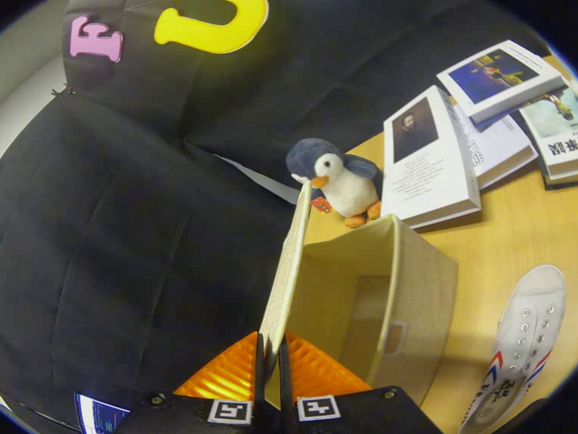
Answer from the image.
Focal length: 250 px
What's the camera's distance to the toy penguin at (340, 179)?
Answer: About 450 millimetres
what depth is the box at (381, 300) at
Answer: About 364 millimetres
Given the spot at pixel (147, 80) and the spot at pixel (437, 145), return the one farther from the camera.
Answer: The spot at pixel (147, 80)
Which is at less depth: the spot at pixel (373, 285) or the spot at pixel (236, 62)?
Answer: The spot at pixel (373, 285)
